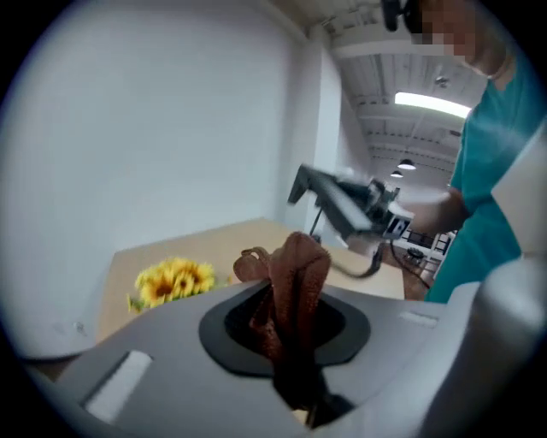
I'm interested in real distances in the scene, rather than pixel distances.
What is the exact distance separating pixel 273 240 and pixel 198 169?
1.880ft

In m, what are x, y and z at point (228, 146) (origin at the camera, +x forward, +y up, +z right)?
(0.709, 0.437, -0.289)

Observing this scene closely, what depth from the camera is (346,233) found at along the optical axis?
0.531 feet

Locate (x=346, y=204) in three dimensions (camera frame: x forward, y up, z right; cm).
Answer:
(18.6, 2.1, 11.1)

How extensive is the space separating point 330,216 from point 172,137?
76.7cm

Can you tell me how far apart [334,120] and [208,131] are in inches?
47.29

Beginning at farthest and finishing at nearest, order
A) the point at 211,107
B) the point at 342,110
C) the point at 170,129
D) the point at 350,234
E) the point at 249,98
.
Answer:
the point at 342,110 → the point at 249,98 → the point at 211,107 → the point at 170,129 → the point at 350,234

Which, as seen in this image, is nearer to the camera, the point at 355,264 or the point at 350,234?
the point at 350,234

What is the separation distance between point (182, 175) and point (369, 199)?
79.0 cm

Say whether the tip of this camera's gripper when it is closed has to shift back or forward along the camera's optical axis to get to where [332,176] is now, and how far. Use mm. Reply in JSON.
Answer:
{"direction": "forward", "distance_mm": 146}

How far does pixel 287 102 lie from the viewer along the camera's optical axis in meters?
0.882

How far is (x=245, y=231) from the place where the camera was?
2.551 ft

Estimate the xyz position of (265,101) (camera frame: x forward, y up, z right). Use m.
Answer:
(0.752, 0.851, -0.074)

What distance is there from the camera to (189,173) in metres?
0.596

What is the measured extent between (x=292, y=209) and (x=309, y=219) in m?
0.193

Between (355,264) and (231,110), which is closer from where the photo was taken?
(355,264)

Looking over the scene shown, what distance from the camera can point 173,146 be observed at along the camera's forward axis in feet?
1.611

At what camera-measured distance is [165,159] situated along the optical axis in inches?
19.11

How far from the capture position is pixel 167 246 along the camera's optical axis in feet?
1.657

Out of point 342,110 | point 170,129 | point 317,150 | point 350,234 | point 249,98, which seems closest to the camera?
point 350,234

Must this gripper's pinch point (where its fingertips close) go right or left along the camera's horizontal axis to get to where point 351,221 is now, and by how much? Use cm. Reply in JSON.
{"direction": "right", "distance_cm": 9.5}

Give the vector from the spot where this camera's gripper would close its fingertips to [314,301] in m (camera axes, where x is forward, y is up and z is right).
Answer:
(-0.037, -0.001, 0.017)

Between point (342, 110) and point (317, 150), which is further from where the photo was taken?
point (342, 110)

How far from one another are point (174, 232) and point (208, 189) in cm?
31.6

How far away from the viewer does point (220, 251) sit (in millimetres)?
545

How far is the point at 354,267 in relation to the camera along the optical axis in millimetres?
496

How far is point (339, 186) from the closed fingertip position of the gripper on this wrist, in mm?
216
